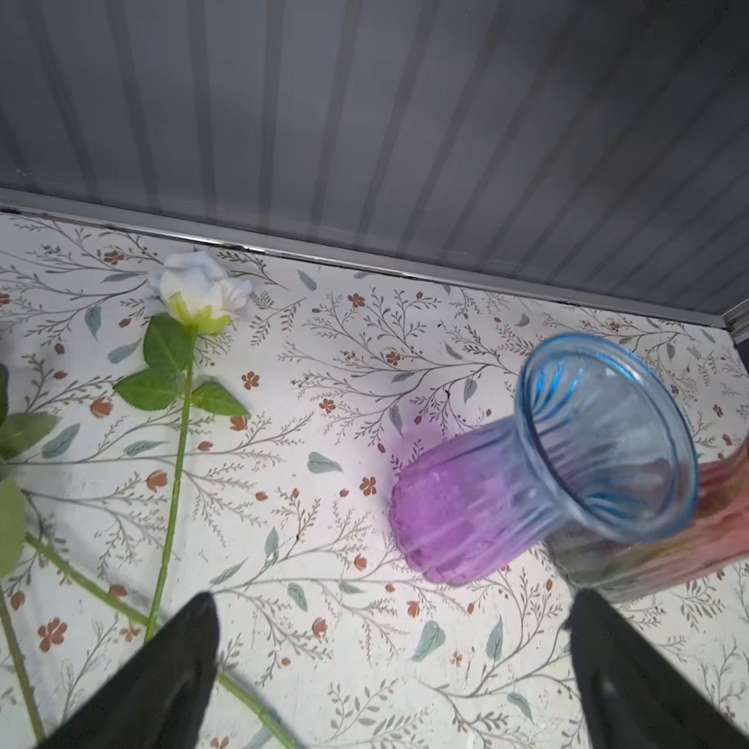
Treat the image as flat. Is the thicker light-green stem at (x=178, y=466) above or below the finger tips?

above

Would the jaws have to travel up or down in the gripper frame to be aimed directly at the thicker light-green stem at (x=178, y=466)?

down

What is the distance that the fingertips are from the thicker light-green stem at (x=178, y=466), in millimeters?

277 millimeters

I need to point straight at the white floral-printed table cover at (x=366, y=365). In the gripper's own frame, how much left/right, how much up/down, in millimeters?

left: 24 millimeters, down: 100 millimeters

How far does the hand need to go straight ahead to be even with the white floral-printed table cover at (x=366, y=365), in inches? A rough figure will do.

13 inches

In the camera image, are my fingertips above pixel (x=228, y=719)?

yes

